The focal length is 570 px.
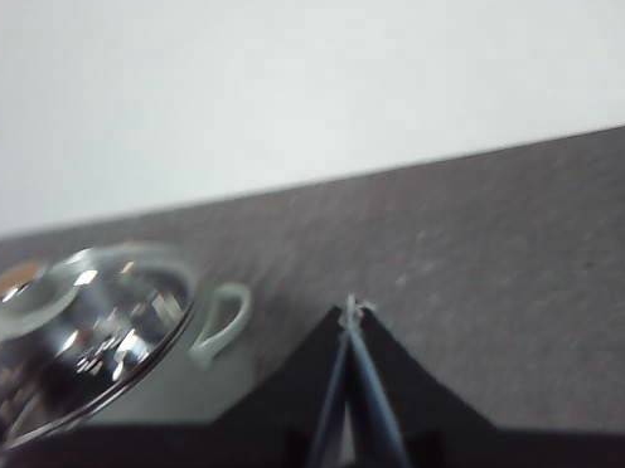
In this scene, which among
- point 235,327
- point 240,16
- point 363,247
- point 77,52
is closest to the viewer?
point 235,327

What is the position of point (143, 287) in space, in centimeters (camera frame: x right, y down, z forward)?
(-15.6, 4.9, 54.2)

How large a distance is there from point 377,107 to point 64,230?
58.5 cm

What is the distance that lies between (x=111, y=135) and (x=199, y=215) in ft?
0.593

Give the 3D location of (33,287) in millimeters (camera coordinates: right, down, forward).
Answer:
(-202, 38, 434)

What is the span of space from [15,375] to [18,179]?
0.558 meters

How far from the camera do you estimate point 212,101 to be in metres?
0.812

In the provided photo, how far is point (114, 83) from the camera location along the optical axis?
831 mm

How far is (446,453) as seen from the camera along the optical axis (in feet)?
0.188

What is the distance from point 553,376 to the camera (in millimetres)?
437

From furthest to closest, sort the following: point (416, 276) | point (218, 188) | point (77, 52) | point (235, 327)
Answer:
point (218, 188) → point (77, 52) → point (416, 276) → point (235, 327)

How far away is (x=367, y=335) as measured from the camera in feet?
0.369

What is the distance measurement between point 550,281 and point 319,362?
478mm

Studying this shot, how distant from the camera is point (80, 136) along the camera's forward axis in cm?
90.0

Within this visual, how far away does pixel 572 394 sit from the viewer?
41.9 centimetres

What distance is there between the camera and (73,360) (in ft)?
1.770

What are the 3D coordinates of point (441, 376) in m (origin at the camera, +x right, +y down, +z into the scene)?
(0.108, 0.120, 0.475)

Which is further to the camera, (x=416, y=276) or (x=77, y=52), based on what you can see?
(x=77, y=52)

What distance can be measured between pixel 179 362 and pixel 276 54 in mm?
469

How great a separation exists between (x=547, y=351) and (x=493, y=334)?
0.162ft

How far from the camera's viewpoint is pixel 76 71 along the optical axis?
0.832 meters

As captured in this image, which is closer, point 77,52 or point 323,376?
point 323,376

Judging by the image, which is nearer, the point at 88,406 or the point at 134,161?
the point at 88,406
